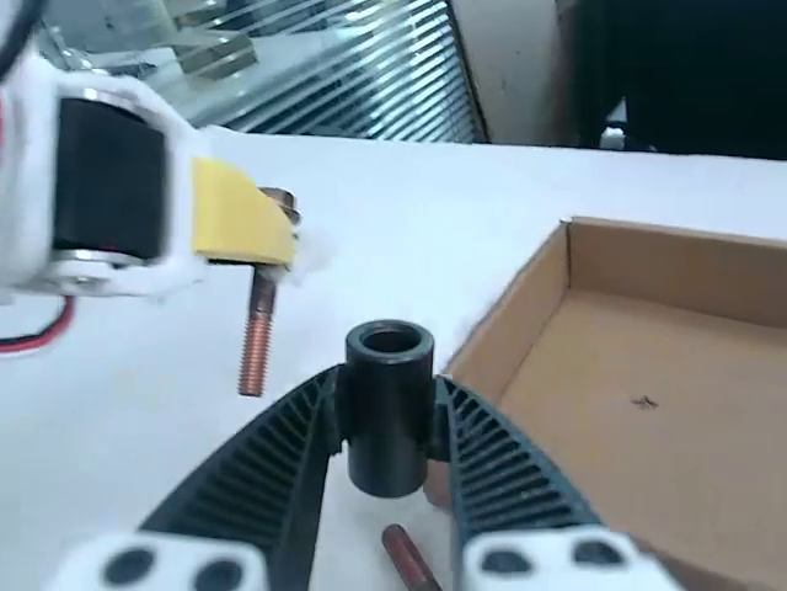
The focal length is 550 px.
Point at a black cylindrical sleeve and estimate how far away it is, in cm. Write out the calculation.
Position in the image: (387, 438)
Edge pixels: (389, 320), (389, 496)
Span in the image = 496 - 320 = 176 px
Physical span ≈ 4.0 cm
Distance = focal length · physical span / span in the image = 550 · 4.0 / 176 = 12.5 cm
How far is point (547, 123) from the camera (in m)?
1.232
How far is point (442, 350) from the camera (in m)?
0.283
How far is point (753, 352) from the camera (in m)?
0.236
